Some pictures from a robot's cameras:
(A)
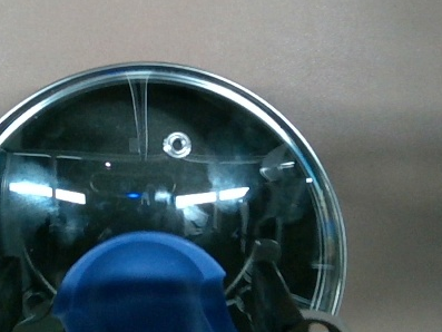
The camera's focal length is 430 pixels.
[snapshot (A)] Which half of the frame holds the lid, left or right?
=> left
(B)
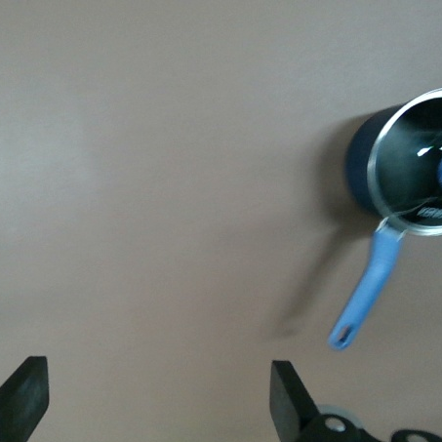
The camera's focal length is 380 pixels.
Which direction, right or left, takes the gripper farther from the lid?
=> left
